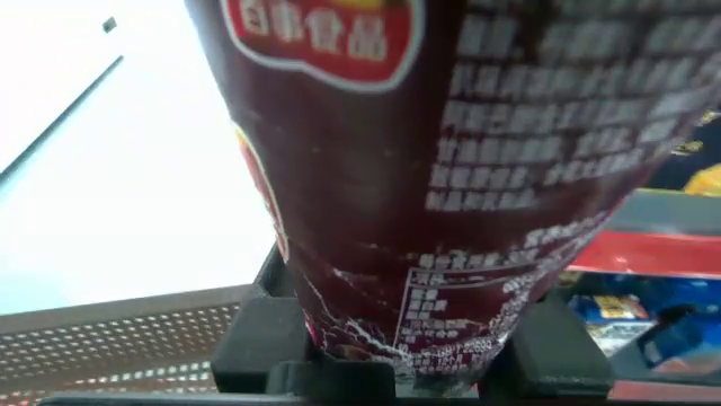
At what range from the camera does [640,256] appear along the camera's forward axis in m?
0.340

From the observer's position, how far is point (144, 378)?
1.214 feet

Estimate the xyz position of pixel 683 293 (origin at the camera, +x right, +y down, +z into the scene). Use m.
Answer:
(0.329, 0.087, 0.371)

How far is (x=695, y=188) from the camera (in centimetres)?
36.5

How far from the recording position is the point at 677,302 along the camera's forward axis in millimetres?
380

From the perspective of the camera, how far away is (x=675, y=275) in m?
0.342

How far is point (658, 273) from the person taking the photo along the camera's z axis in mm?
341

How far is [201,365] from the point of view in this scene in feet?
1.269

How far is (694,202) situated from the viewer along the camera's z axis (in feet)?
1.192

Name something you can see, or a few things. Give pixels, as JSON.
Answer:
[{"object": "can", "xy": [452, 169]}]
